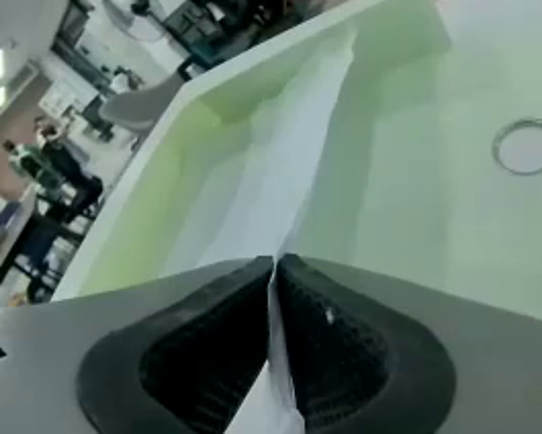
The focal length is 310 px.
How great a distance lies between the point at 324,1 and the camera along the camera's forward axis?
212.5 cm

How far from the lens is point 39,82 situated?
5113 mm

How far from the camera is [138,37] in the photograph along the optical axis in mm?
3464

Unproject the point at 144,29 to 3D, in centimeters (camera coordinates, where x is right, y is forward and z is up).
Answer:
(-171.7, 334.4, 232.8)

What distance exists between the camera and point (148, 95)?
4.049ft

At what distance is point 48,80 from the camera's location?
5194 millimetres

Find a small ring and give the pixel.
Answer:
(528,148)

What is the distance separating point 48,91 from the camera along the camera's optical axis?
5245 millimetres

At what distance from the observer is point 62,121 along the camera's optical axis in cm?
552.1

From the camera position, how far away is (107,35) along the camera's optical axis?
3622 millimetres

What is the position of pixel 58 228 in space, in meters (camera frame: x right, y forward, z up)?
(-1.000, 1.360, -0.111)
